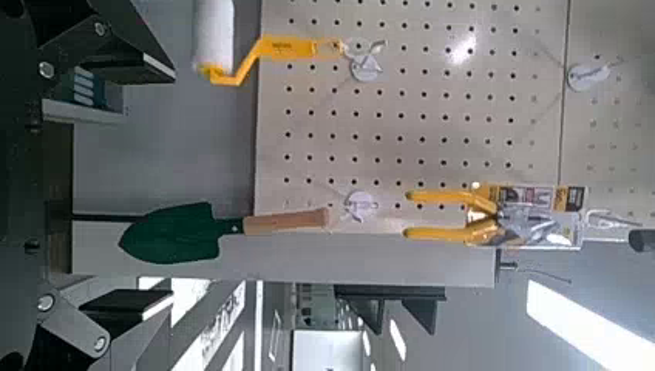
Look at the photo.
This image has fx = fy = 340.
sensor-to-point at 434,45 distance ... 16.9 inches
the point at 235,169 depth from viewpoint ... 18.0 inches
the point at 343,36 camera distance ... 16.8 inches
depth difference (the point at 607,354 farther than the point at 516,231) ... 56.5 inches
the point at 535,229 distance from lens ... 14.2 inches
the point at 343,36 to the point at 607,354 dist ... 90.7 inches
